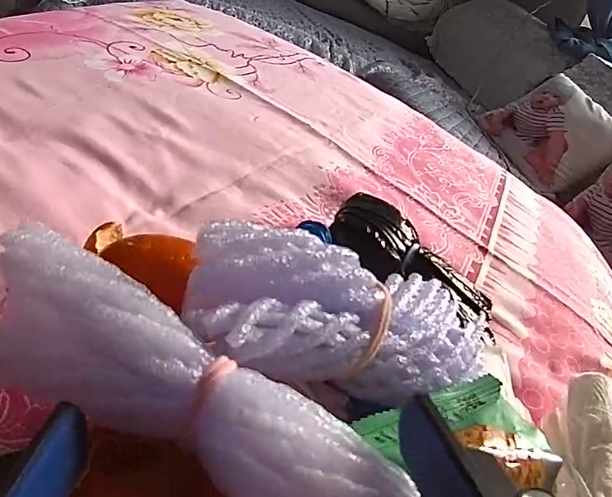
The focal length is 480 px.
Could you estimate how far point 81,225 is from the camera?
0.213 metres

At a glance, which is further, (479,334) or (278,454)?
(479,334)

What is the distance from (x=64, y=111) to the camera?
288mm

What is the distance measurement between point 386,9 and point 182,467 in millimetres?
2251

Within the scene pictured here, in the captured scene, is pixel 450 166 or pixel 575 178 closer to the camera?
pixel 450 166

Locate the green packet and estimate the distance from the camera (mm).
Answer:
[468, 413], 154 mm

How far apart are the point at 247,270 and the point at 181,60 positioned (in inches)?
14.27

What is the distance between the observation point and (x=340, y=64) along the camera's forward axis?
1.417 metres

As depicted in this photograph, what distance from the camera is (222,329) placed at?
123mm

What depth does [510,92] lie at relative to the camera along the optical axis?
1.661m

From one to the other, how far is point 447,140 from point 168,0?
0.441 metres

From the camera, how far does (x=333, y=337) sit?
14.0cm

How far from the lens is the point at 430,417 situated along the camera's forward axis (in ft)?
0.319

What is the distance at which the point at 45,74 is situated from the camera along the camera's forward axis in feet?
1.036

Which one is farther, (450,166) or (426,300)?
(450,166)

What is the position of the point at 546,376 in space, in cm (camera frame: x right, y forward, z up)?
(15.8, 27.4, -7.8)

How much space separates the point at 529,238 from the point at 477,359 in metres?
0.296

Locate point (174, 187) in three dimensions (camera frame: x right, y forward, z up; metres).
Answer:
(-0.076, 0.271, 0.037)
